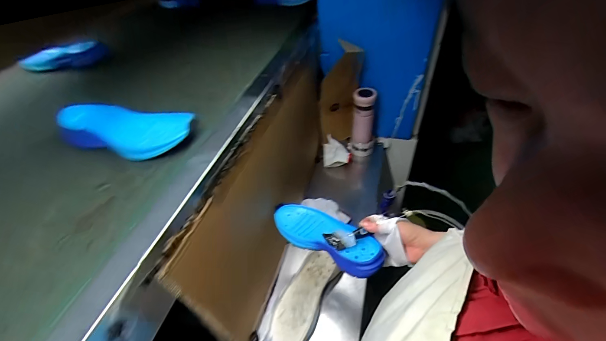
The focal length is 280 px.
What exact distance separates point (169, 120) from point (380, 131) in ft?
2.58

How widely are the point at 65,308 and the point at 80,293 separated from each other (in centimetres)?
1.6

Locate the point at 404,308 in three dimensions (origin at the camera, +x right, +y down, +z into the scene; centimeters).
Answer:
(9.7, 13.2, 27.0)

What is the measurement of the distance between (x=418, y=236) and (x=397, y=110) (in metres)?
0.66

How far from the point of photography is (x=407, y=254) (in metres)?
0.48

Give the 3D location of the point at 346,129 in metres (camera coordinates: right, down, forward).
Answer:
(0.170, -0.161, 1.104)

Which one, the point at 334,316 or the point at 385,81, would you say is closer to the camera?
the point at 334,316

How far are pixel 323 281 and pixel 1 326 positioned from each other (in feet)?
1.76

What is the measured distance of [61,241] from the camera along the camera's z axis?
12.67 inches

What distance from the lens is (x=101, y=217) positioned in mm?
349

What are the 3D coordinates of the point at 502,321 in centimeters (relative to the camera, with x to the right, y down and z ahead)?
(12.8, 9.7, 18.0)

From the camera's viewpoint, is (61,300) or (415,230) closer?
(61,300)

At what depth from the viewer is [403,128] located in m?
1.04

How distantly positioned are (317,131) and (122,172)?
27.23 inches

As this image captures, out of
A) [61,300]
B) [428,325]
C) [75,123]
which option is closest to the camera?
[428,325]

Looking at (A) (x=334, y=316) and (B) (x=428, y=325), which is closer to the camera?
(B) (x=428, y=325)

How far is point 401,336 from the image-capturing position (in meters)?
0.24

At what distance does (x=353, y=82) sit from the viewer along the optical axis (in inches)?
36.66

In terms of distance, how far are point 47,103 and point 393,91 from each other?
98.5cm

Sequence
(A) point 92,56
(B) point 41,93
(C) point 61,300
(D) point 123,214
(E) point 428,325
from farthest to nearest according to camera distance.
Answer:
(A) point 92,56 > (B) point 41,93 > (D) point 123,214 > (C) point 61,300 > (E) point 428,325

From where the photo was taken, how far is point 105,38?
2.245ft

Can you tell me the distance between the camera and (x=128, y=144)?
422 mm

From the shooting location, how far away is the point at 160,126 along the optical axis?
1.460ft
